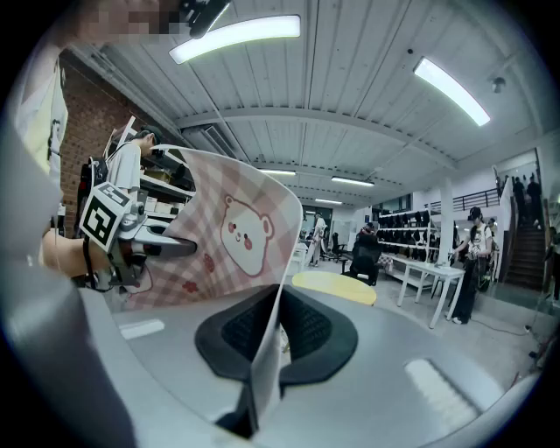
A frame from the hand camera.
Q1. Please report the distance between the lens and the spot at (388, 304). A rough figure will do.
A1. I'd say 168 centimetres.

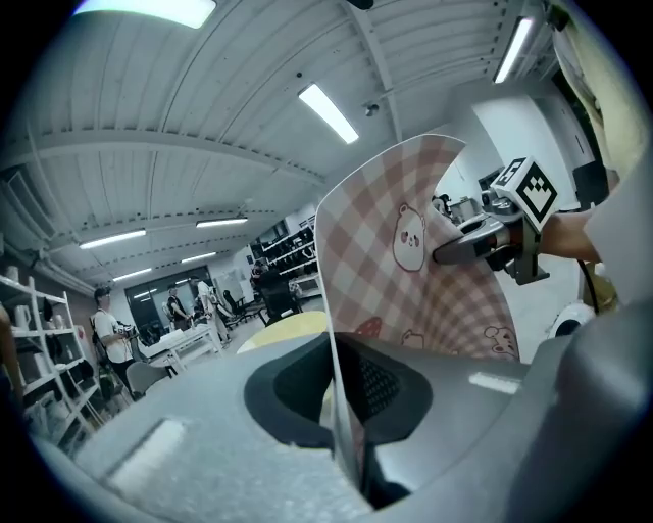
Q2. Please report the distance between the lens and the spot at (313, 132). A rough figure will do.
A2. I'd say 202 centimetres.

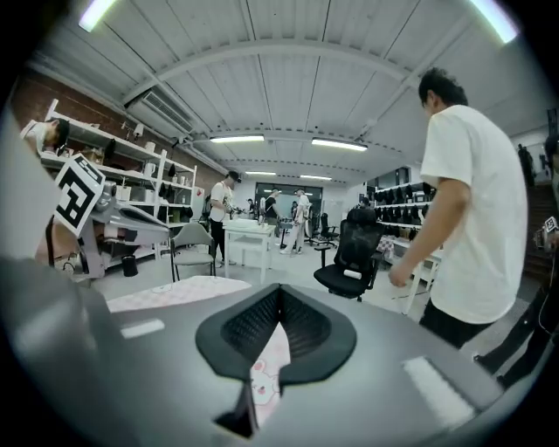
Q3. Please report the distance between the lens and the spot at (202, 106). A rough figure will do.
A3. I'd say 182 centimetres.

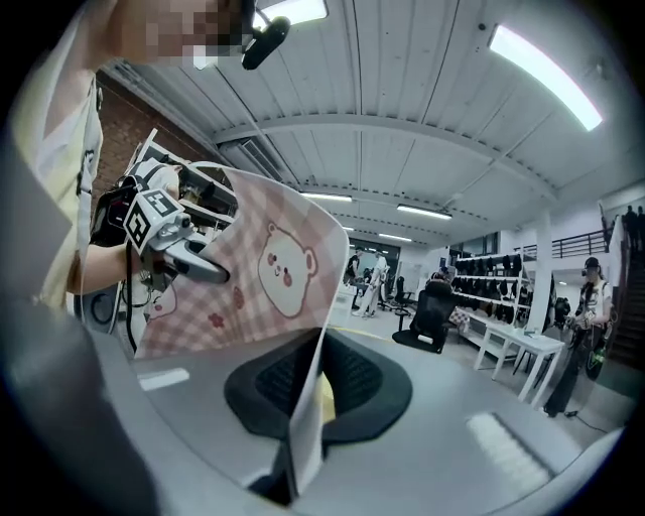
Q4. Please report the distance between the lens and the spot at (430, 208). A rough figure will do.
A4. I'd say 309 centimetres.

